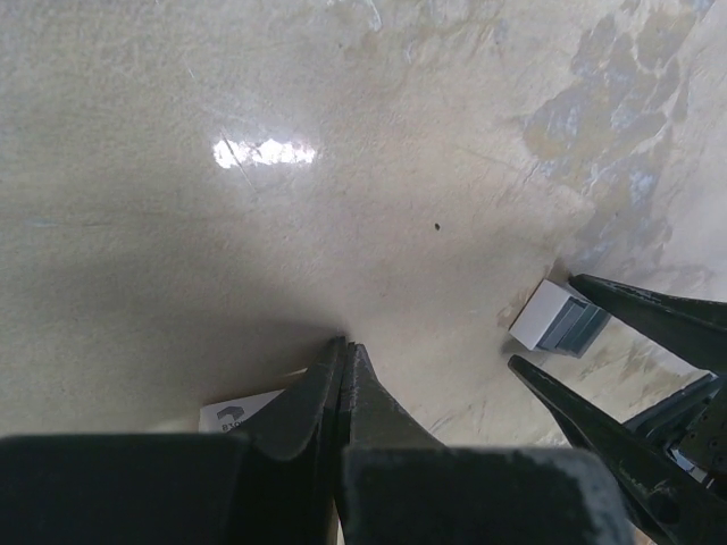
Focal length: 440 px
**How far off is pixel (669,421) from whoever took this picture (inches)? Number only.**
17.1

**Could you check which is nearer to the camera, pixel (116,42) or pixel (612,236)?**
pixel (116,42)

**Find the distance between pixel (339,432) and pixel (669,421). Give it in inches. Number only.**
19.0

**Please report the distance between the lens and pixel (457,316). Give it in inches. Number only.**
7.0

